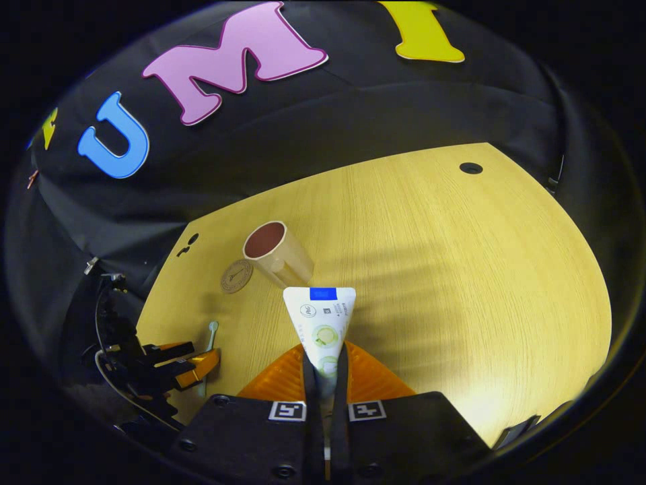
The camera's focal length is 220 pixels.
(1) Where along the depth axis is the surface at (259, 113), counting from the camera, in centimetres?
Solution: 39.0 centimetres
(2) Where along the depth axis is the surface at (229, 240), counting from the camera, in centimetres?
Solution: 56.1 centimetres
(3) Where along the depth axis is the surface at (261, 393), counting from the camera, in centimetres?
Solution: 7.4 centimetres
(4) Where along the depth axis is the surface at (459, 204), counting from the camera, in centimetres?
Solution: 32.8 centimetres
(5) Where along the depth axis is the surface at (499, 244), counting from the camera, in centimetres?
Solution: 24.7 centimetres
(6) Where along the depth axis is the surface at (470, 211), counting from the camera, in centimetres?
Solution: 30.9 centimetres
